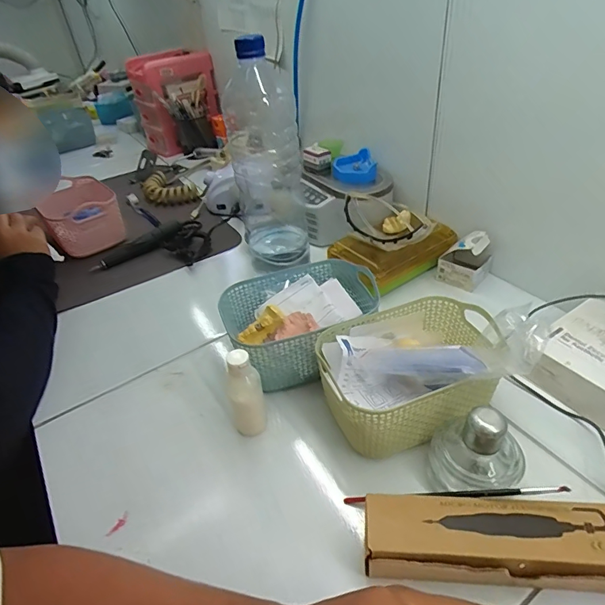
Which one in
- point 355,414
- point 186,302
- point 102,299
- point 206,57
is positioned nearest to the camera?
point 355,414

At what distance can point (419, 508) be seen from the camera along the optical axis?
1.102 ft

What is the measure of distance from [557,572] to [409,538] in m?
0.101

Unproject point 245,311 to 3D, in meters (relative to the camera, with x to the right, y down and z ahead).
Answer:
(-0.071, 0.012, 0.539)

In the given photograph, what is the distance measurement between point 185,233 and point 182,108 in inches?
17.94

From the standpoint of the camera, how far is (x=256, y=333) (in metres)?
0.493

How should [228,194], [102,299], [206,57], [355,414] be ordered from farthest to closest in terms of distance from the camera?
1. [206,57]
2. [228,194]
3. [102,299]
4. [355,414]

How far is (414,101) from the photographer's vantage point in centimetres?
86.7

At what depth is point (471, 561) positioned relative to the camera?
0.307 m

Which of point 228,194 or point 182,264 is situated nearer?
point 182,264

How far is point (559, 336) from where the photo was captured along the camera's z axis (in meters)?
0.455

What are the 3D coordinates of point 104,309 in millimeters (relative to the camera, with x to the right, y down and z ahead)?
(-303, 10, 668)

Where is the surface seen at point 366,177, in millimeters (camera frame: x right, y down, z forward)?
(100, -196, 683)

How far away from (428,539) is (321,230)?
481 millimetres

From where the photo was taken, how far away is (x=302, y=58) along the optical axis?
30.21 inches

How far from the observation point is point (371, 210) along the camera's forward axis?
67.1 centimetres

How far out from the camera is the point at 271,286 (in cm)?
53.4

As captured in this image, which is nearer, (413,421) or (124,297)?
(413,421)

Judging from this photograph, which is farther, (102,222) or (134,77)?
(134,77)

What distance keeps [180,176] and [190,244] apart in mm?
319

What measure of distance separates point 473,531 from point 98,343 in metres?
0.584

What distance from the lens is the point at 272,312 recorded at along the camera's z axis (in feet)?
1.593
